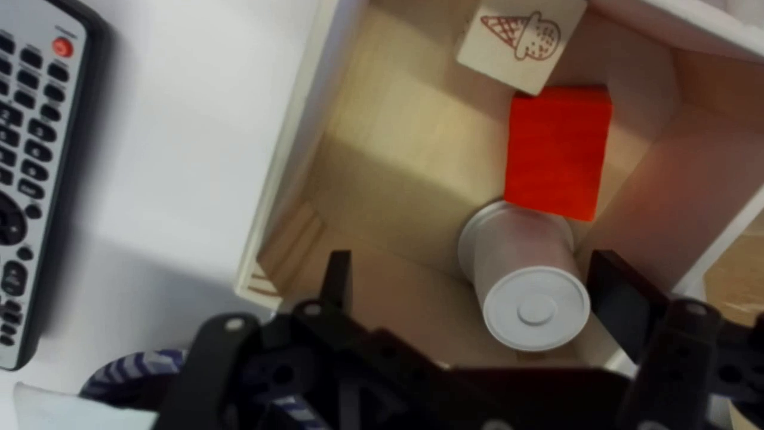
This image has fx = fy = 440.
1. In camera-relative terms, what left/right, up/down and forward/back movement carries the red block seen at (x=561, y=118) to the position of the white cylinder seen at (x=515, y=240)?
Left 12 mm, then down 45 mm, then forward 13 mm.
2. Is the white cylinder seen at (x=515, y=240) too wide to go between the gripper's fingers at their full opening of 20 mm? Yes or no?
Yes.
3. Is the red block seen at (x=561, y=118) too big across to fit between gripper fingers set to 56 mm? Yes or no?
No.
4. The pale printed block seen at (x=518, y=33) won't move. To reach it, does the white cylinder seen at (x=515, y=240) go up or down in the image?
Up.
